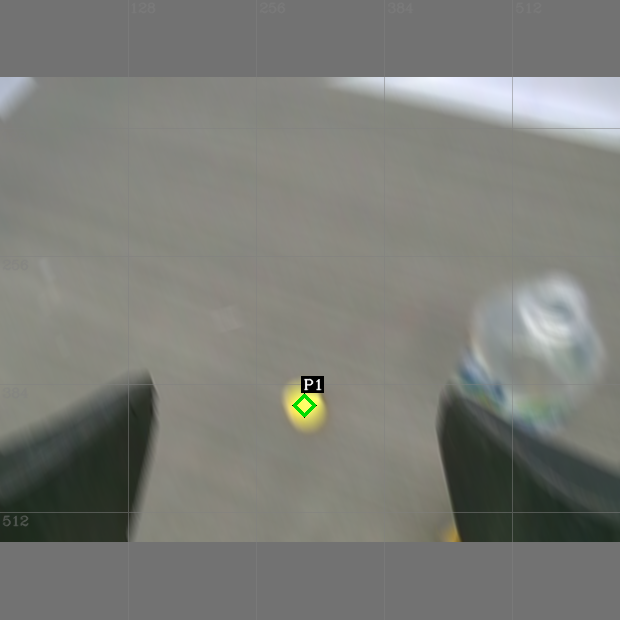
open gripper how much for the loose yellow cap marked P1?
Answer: I'd say 3.4 cm.
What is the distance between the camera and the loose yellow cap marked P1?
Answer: The loose yellow cap marked P1 sits about 46.3 cm away.
